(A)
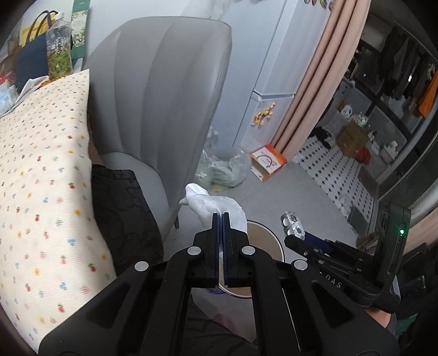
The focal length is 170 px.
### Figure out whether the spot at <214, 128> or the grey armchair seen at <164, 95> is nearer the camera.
The grey armchair seen at <164, 95>, I think.

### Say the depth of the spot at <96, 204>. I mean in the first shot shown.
Around 29.3 cm.

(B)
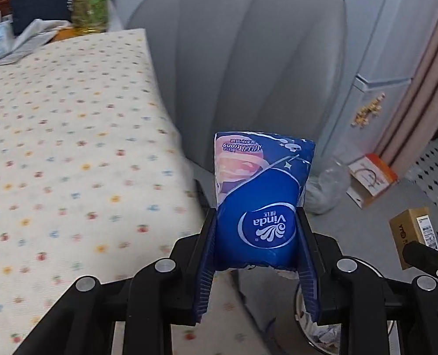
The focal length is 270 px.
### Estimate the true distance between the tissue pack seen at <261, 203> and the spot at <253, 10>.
47.0 cm

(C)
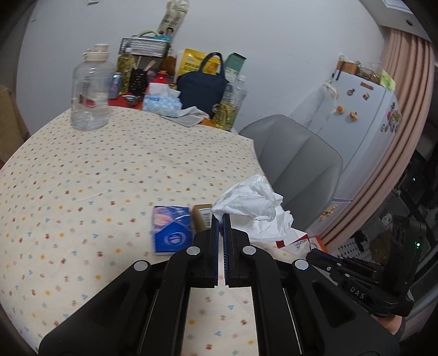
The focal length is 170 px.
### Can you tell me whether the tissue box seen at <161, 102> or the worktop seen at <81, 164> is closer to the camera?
The worktop is in front.

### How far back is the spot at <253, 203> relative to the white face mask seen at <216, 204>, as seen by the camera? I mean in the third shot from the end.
About 92.1 cm.

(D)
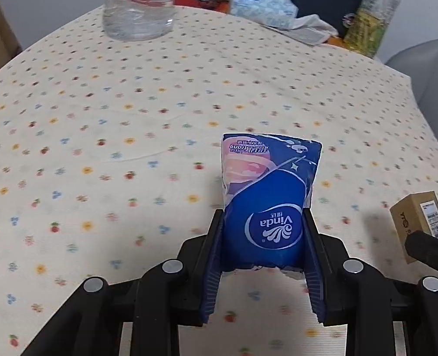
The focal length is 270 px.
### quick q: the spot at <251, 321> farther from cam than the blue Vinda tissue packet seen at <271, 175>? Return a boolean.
true

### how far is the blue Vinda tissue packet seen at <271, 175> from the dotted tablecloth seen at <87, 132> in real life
About 18.4 cm, straight-line.

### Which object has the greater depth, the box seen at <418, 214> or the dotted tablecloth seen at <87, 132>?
Probably the dotted tablecloth.

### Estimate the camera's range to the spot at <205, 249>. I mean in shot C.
8.0 cm, roughly.

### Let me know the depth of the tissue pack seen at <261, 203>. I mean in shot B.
The depth is 11.0 cm.

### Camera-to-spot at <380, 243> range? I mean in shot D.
The camera is 19.2 cm from the spot at <380, 243>.

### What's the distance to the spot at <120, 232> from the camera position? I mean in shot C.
That's 19.2 cm.

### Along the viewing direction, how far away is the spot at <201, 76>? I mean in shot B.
I'd say 54.3 cm.

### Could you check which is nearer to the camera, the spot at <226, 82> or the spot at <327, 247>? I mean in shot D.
Pretty sure it's the spot at <327, 247>.

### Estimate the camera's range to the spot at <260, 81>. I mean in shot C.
Its depth is about 94.3 cm.

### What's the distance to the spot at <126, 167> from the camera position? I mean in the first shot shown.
Somewhere near 49.5 cm.

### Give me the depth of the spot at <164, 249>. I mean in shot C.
It's about 18.7 cm away.

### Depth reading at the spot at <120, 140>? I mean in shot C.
Depth: 35.2 cm.

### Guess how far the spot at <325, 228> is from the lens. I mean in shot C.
I'd estimate 125.6 cm.

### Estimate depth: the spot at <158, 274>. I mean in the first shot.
6.8 cm.

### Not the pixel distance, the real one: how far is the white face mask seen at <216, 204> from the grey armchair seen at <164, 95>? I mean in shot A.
33.6 cm or so.

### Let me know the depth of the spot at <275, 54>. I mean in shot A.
Roughly 58.2 cm from the viewpoint.

